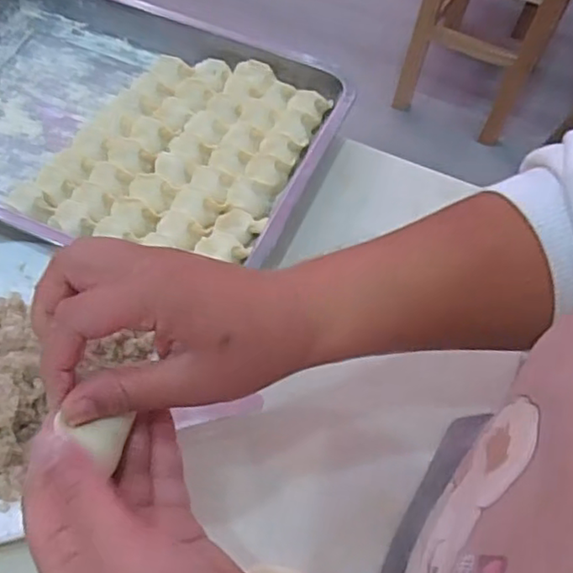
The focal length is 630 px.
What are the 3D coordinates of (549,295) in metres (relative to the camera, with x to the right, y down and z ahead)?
(0.120, 0.004, 0.306)

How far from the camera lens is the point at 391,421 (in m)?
0.46

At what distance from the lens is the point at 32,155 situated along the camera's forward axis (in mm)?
559

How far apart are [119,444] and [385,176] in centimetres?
39.6

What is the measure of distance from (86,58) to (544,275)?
51.6cm

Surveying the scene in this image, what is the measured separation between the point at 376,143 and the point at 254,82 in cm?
115.0

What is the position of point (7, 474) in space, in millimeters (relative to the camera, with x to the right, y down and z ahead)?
(-181, 121, 387)

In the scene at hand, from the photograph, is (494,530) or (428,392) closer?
(494,530)

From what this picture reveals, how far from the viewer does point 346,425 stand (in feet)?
1.49

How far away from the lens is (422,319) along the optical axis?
12.32 inches

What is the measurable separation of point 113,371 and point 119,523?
0.06 meters

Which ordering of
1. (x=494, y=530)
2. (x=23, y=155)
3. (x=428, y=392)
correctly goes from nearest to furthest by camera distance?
(x=494, y=530) < (x=428, y=392) < (x=23, y=155)

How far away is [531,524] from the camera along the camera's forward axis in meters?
0.18

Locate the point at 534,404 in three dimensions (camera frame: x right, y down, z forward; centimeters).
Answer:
(8.2, 4.0, 22.0)

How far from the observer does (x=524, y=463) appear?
0.20 metres

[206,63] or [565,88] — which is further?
[565,88]

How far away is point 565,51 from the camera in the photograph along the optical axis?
193.7cm

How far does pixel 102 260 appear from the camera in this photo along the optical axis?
269mm

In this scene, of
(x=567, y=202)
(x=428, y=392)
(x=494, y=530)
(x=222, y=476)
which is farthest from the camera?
(x=428, y=392)

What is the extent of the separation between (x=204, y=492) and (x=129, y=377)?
0.18 metres

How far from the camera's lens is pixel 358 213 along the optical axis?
0.57 m

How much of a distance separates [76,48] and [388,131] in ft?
3.92

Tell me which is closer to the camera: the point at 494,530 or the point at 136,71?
the point at 494,530
